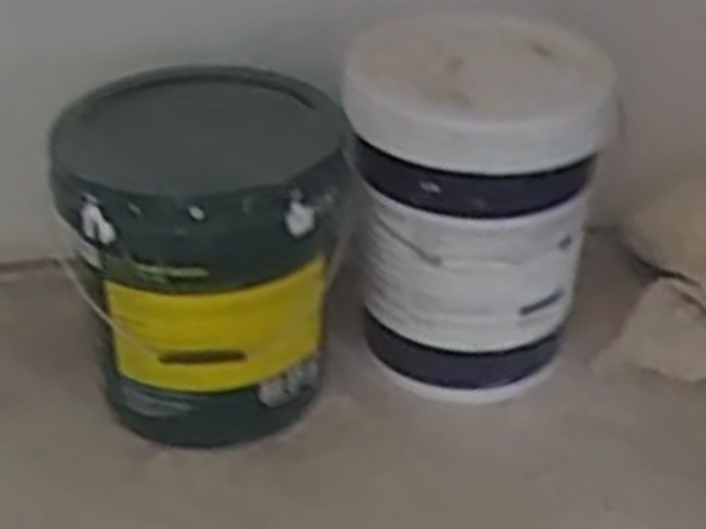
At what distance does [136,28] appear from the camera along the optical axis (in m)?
1.513

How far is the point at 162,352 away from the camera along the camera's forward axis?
4.477 ft

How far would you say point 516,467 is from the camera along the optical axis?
145.4cm

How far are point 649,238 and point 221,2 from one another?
0.635 m

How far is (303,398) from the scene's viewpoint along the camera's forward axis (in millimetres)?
1472

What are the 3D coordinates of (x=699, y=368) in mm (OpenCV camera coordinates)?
(431, 130, 1587)

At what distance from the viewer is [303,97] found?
1.495 m

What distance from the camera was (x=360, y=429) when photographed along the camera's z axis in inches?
60.95

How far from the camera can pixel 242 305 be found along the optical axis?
1355 mm

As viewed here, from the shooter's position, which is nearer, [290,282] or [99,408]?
[290,282]

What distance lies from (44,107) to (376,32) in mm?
441

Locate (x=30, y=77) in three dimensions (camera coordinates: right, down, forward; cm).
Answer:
(-37.5, -22.0, 154.0)

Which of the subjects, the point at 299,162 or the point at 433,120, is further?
the point at 299,162

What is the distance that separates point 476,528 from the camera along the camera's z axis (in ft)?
4.530

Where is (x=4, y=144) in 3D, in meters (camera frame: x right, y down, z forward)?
(-0.426, -0.150, 1.631)

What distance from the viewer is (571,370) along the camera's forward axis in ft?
5.188

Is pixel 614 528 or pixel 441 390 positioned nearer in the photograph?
pixel 614 528

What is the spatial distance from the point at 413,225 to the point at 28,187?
58.0 centimetres

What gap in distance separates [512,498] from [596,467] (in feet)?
0.365

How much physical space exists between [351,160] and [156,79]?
10.28 inches

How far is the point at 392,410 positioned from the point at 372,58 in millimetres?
431
